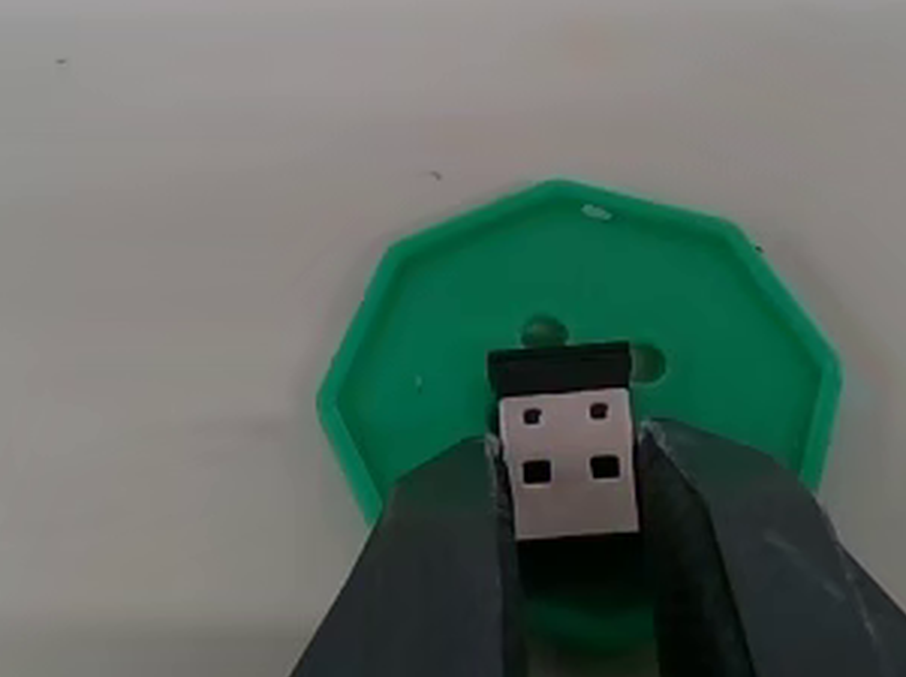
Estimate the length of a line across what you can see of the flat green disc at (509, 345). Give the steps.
Real size ≈ 4.6 cm
Endpoints: (335, 357), (809, 325)
Apparent size = sqrt((809 - 335)^2 + (357 - 325)^2) = 475 px
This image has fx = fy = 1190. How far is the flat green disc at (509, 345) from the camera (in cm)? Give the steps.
Distance = focal length * real size / apparent size = 1190 * 4.6 / 475 = 11.5 cm
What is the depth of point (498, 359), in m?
0.107
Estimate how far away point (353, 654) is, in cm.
7.0
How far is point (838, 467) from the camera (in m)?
0.114
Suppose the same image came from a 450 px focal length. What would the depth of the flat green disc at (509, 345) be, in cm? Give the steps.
Distance = focal length * real size / apparent size = 450 * 4.6 / 475 = 4.4 cm
